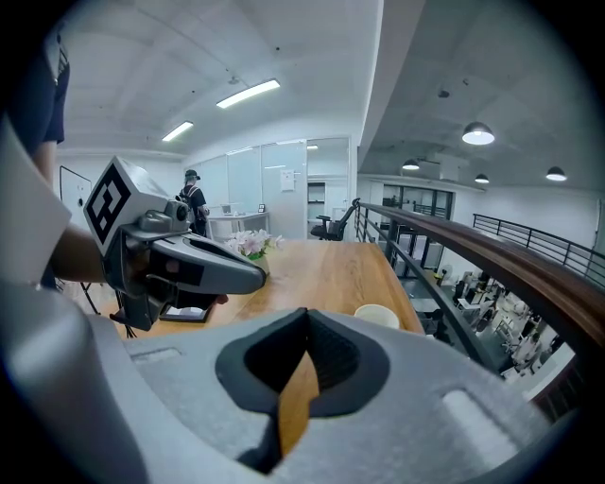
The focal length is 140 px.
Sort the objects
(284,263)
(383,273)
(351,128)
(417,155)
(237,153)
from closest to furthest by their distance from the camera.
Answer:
(383,273), (284,263), (351,128), (237,153), (417,155)

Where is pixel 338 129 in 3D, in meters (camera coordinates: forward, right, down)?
(2.513, 0.687, -2.265)

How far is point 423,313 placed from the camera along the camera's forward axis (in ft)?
9.08

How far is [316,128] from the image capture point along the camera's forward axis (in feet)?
8.59

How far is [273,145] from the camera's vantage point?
299.6cm

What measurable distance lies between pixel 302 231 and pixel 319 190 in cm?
204.5

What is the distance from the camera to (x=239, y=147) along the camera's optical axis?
10.421ft

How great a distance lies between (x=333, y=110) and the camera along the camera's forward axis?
237.2cm

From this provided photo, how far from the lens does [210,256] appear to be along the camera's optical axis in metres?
0.11

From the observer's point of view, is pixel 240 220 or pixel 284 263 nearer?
pixel 284 263

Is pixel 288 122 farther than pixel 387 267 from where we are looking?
Yes

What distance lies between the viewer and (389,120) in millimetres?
2708

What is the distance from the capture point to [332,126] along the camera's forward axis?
99.15 inches

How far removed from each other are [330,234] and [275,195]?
1729 millimetres

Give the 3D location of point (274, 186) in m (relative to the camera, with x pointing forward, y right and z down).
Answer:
(3.261, -0.746, -1.248)

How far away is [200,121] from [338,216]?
5.26m

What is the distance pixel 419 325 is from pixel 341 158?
4063mm

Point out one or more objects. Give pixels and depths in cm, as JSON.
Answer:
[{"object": "cup", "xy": [378, 315], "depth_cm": 23.3}]
